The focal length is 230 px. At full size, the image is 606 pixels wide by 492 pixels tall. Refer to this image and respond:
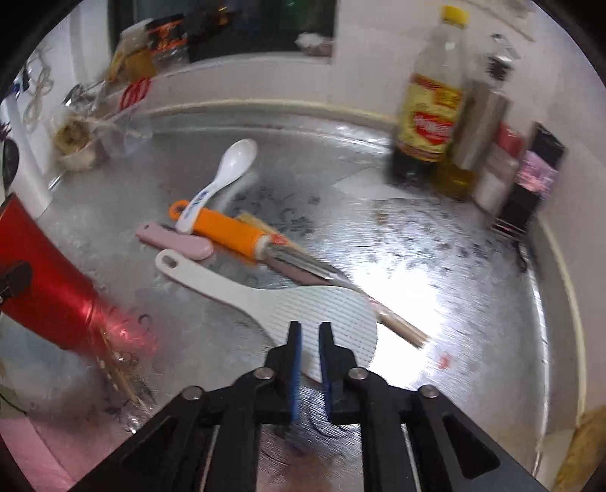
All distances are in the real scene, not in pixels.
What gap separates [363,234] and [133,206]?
0.279m

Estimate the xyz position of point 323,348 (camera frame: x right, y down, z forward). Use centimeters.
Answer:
(0.8, 3.8, 10.2)

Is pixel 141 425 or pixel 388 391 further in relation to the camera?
pixel 141 425

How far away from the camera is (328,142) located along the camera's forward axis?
0.309m

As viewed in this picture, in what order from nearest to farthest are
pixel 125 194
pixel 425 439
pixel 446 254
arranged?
pixel 425 439, pixel 446 254, pixel 125 194

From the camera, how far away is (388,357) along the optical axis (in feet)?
0.506

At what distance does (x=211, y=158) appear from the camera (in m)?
0.282

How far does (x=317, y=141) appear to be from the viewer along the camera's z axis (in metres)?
0.310

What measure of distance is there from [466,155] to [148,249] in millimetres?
384

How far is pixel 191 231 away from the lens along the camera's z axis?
0.198 m

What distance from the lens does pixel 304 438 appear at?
0.398ft

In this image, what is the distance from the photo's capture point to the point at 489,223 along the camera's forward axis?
234mm

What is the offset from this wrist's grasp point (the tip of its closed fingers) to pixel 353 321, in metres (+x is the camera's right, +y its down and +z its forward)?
(0.033, 0.003, 0.033)

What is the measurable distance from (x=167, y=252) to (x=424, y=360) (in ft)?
0.779

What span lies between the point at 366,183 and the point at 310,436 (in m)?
0.261

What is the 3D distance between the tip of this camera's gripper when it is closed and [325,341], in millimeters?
25

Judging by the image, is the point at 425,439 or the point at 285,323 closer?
the point at 425,439

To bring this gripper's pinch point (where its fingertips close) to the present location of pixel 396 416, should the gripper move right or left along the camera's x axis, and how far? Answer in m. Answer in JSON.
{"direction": "right", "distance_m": 0.027}

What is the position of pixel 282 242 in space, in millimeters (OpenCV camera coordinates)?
(-20, -20, 196)

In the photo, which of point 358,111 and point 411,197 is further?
point 358,111

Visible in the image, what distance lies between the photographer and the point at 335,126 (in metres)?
0.302

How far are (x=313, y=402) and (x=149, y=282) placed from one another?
171mm

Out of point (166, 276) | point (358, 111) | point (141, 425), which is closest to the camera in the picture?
point (141, 425)

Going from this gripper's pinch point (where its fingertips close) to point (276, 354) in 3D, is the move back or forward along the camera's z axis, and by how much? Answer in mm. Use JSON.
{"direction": "back", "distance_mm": 31}

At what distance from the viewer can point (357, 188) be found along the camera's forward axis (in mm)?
253

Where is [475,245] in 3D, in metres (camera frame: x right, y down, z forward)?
(0.198, -0.025, 0.220)

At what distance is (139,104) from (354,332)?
492mm
